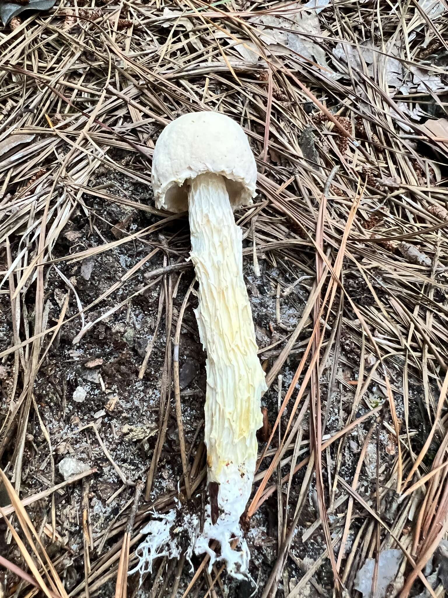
Question: Check whether the width of the white mushroom cap at column 202, row 157 is under 1 inch.
A: No
B: Yes
Answer: A

Question: real length of the mushroom at column 223, row 309?
A: 9.1 inches
B: 6.5 inches
C: 3.3 inches
D: 4.6 inches
Answer: B

Question: Quick check: how far is the mushroom at column 223, row 309 from the white mushroom cap at column 202, row 157?
A: 2.1 inches
B: 1.1 inches
Answer: A

